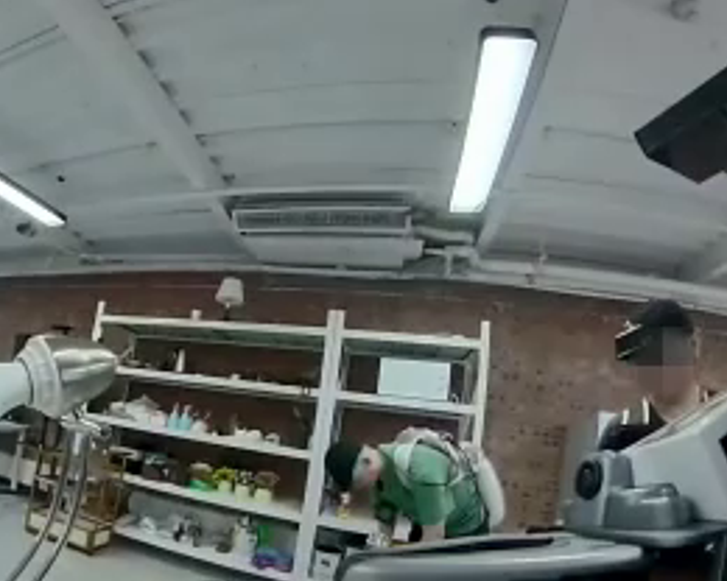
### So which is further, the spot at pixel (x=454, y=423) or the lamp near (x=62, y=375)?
The spot at pixel (x=454, y=423).

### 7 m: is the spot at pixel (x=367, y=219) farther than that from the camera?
No.

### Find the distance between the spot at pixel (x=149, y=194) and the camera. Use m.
3.29 m.

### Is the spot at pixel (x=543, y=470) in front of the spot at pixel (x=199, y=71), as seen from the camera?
No.

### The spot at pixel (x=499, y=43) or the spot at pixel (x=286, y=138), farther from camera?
The spot at pixel (x=286, y=138).

